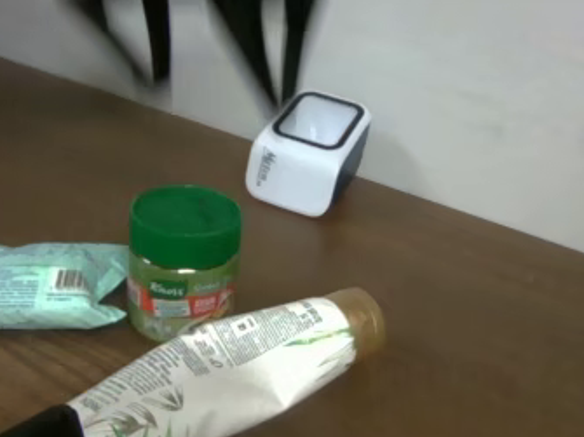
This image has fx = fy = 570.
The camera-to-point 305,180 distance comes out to fifty-four centimetres.
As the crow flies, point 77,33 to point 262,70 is sixty centimetres.
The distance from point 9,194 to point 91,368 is twenty-four centimetres.
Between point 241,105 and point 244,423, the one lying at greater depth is point 241,105.
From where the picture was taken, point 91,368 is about thirty-four centimetres away.
